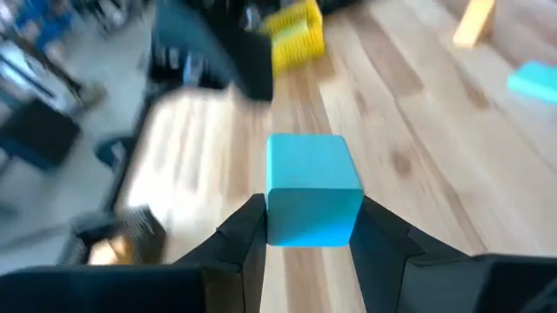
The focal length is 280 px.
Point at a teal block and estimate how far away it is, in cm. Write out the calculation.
Position in the image: (533, 82)
Opposite edges: (531, 95), (540, 64)
Apparent size = √((540 − 531)² + (95 − 64)²) = 32 px
True size ≈ 3.5 cm
Distance from the camera = focal length × true size / apparent size = 280 × 3.5 / 32 = 30.6 cm
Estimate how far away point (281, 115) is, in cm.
46.3
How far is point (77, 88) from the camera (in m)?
4.336
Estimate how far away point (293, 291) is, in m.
0.285
